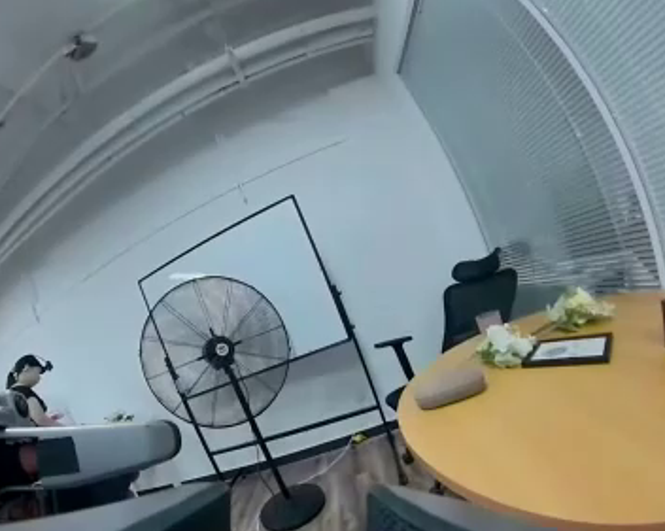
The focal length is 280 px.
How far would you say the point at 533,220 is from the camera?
1.30 meters

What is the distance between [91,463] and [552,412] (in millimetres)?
602

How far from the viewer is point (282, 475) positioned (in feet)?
5.42

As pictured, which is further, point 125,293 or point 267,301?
point 125,293

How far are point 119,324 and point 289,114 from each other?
7.167 ft

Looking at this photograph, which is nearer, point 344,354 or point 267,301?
point 267,301

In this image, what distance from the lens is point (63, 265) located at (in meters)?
2.10

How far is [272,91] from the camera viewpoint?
225.2cm

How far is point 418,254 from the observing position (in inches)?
75.46

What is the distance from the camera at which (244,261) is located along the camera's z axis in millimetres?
1653

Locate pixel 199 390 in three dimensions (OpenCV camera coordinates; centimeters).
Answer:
(-66.5, 60.2, 122.5)

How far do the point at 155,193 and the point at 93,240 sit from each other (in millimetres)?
764

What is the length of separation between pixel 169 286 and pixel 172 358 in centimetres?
61.1

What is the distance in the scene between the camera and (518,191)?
135.2cm

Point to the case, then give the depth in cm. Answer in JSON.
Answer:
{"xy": [450, 390], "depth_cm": 56.5}

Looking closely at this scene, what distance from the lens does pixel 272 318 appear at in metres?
1.44

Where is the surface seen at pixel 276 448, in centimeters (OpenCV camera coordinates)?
(-40.0, 136.6, 181.7)

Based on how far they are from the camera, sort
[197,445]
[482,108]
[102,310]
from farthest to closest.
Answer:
[102,310]
[197,445]
[482,108]
